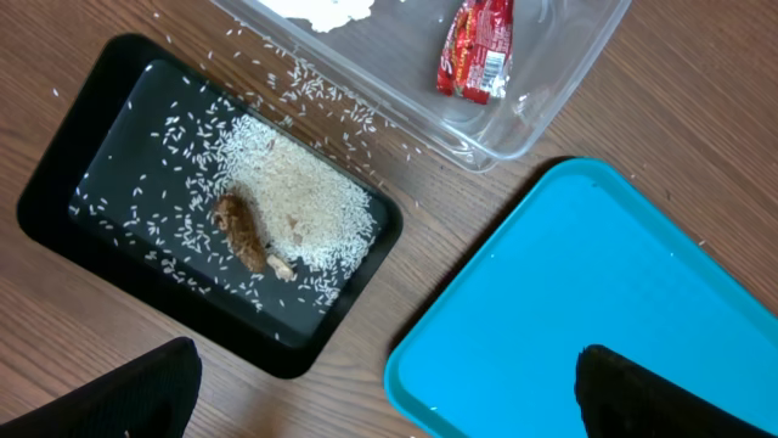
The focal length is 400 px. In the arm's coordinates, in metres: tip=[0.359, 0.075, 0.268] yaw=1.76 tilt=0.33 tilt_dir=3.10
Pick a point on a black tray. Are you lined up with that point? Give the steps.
Black tray: pixel (103, 147)
Spot straight below the gripper: (367, 218)
Gap right in the picture ≈ -0.229 m
Gap up in the picture ≈ 0.060 m
Picture right, in the arm's axes = (cos(yaw), sin(yaw)) = (cos(1.76), sin(1.76)) = (-0.188, 0.982)
Picture up, in the arm's axes = (-sin(yaw), cos(yaw)) = (-0.982, -0.188)
Move = gap right * picture right + gap up * picture up = -0.229 * (-0.188, 0.982) + 0.060 * (-0.982, -0.188) = (-0.016, -0.236) m
New position = tip + move = (0.359, 0.075) + (-0.016, -0.236) = (0.343, -0.161) m
Distance to move = sqrt((-0.016)^2 + (-0.236)^2) = 0.237 m
Lined up (within 0.02 m)? 0.237 >= 0.02, so no
